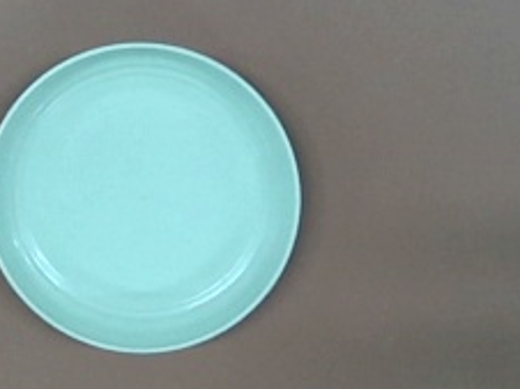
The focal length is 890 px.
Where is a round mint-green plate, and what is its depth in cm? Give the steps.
Location: (141, 199)
Endpoints: (141, 44), (141, 351)
Span in the image = 351 - 44 = 307 px
Real span ≈ 19.7 cm
Depth = focal length * real span / span in the image = 890 * 19.7 / 307 = 57.1 cm
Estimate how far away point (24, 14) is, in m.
0.56
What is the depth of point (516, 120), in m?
0.56
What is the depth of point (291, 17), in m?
0.56
